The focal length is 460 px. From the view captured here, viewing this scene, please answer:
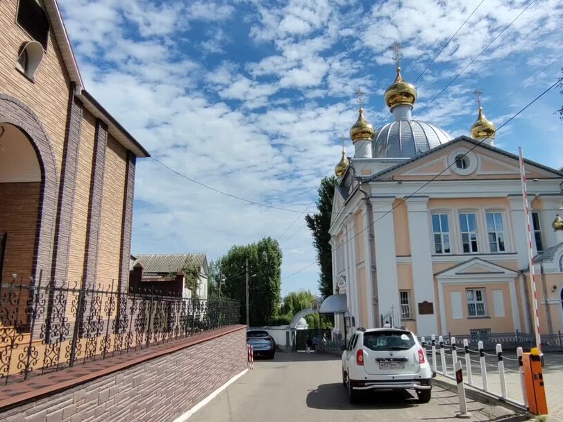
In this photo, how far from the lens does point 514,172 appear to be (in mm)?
23463

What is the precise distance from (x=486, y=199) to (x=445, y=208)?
2284mm

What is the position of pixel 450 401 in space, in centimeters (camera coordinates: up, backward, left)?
(-402, -943, -358)

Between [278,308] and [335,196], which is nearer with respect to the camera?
[335,196]

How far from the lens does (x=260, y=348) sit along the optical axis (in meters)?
24.4

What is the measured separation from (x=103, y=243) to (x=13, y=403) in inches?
393

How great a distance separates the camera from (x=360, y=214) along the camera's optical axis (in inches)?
985

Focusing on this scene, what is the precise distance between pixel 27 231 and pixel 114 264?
13.8 ft

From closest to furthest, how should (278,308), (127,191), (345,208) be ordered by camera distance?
(127,191) → (345,208) → (278,308)

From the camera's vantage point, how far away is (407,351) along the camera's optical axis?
30.4ft

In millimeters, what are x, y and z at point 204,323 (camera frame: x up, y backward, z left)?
(-3130, -12868, 2132)

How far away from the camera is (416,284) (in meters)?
21.9

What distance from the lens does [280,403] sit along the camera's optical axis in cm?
960

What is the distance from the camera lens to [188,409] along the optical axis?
871cm

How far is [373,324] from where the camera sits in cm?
2195

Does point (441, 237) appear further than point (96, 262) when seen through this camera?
Yes

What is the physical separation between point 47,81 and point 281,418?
344 inches

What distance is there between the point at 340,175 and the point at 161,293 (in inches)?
1268

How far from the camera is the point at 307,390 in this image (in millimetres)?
11542

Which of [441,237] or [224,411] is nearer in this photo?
[224,411]

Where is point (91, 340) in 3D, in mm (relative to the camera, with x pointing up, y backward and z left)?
(-1746, -6303, 2554)

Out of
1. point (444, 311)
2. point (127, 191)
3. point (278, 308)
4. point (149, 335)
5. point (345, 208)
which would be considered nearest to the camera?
point (149, 335)

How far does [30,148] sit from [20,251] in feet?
7.23
